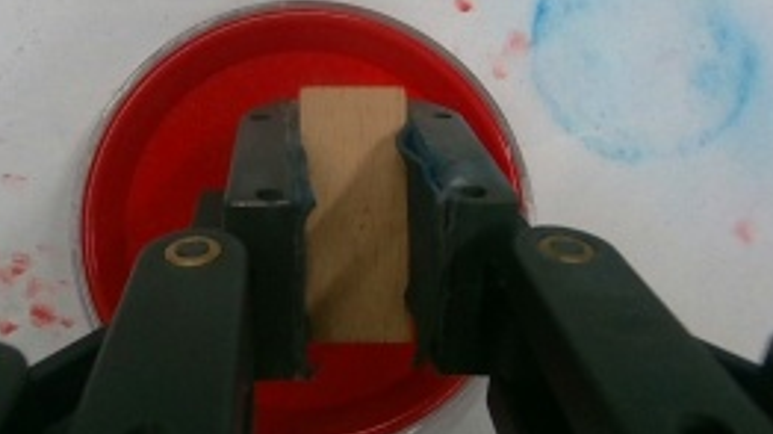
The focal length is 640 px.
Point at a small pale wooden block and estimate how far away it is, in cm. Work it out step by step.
Position in the image: (349, 116)
Edge pixels: (352, 89), (355, 340)
Span in pixels = √((355 - 352)² + (340 - 89)²) = 251 px
Actual span ≈ 3.9 cm
Depth = focal length · actual span / span in pixels = 640 · 3.9 / 251 = 9.9 cm
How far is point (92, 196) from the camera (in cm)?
10.8
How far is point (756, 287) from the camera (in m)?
0.124
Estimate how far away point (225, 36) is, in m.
0.112
